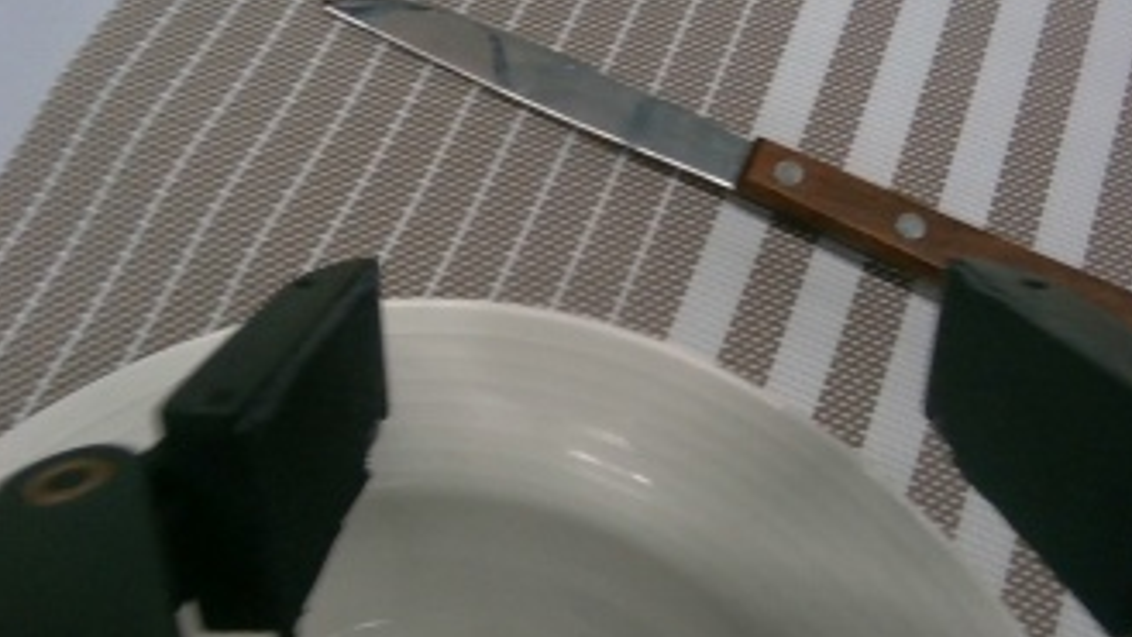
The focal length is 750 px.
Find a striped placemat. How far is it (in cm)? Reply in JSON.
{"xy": [1027, 80], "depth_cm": 17.8}
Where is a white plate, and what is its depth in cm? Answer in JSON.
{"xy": [610, 521], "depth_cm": 12.2}
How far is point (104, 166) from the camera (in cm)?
16.7
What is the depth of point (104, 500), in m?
0.06
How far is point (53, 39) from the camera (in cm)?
17.8
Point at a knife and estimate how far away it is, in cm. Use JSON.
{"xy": [875, 218], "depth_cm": 15.7}
